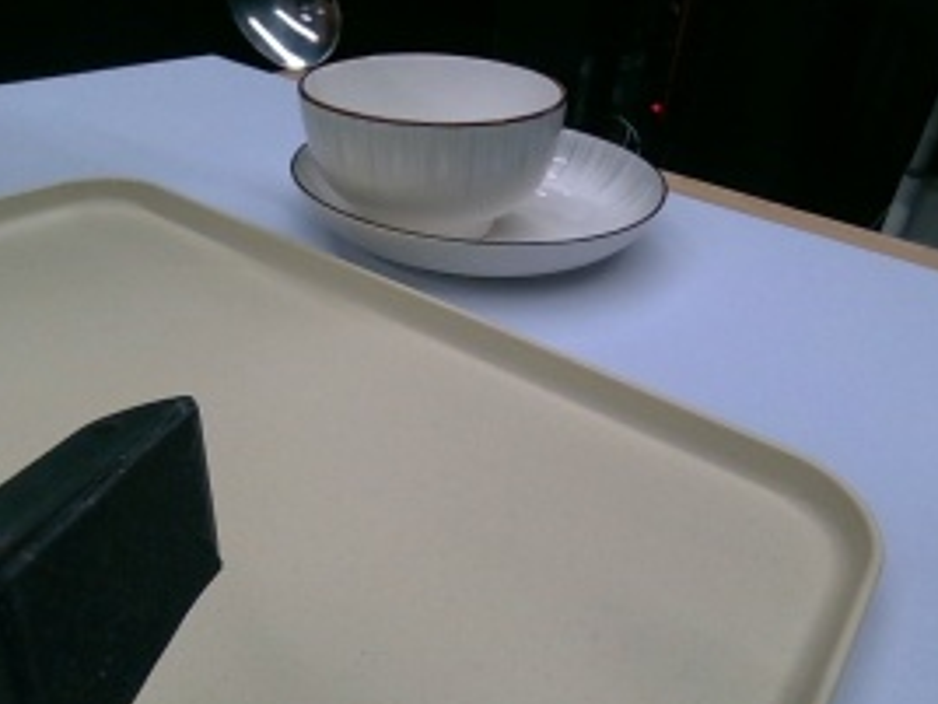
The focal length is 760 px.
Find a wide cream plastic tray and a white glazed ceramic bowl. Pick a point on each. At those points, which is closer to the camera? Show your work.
Wide cream plastic tray: pixel (526, 611), depth: about 19.0 cm
White glazed ceramic bowl: pixel (474, 131), depth: about 28.7 cm
Comparison: 19.0 < 28.7
Answer: wide cream plastic tray
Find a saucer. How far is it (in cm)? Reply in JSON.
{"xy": [593, 204], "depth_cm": 39.1}
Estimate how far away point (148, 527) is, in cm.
7.4
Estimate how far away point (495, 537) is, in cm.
20.9
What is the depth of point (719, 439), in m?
0.236
